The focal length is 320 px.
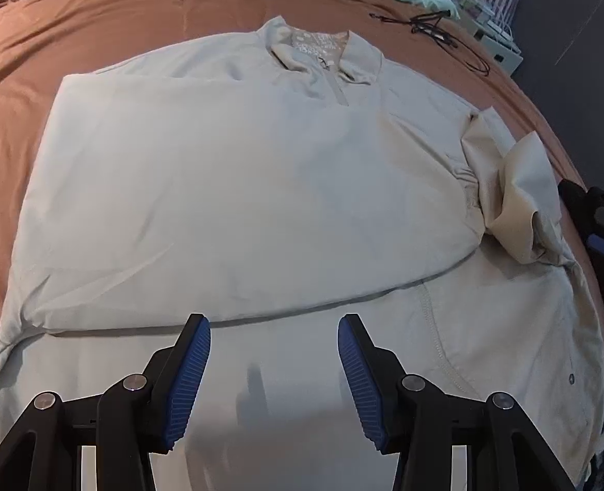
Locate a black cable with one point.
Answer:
[434,27]

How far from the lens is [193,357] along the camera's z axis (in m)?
0.093

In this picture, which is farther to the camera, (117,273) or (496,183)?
(496,183)

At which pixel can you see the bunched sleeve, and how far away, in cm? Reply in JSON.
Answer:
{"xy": [512, 200], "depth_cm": 26.8}

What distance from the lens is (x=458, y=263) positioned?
11.24 inches

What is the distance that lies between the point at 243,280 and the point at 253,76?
0.248m

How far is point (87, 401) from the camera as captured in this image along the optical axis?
0.216 feet

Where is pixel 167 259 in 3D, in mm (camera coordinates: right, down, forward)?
(-90, 10, 200)

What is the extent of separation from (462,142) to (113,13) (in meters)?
0.567

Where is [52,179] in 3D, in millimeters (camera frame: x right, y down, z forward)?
(-201, -54, 196)

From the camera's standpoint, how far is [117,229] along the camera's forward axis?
198mm

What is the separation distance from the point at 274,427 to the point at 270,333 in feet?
0.206

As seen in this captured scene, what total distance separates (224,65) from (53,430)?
0.374m

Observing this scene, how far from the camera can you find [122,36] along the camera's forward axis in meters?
0.317

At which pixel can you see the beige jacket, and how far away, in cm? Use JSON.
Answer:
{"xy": [248, 190], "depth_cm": 24.9}

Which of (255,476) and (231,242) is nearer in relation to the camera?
(255,476)

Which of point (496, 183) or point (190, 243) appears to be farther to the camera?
point (496, 183)

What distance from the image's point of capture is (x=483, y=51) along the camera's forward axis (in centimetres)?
68.7

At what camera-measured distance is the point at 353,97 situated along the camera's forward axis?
363 millimetres

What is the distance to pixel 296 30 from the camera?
0.418m
